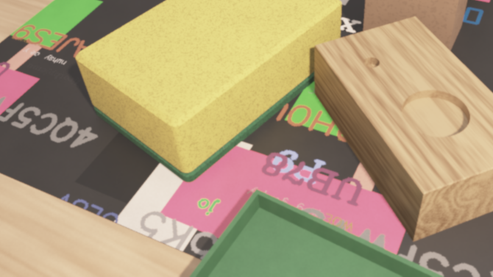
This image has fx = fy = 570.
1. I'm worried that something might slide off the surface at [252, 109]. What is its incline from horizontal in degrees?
90
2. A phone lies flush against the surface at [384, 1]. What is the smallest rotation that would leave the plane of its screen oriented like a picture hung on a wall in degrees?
0
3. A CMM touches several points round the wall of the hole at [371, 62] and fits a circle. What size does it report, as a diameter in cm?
0.7
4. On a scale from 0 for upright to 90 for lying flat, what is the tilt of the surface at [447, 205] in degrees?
0
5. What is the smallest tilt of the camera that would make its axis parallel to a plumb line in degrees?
43
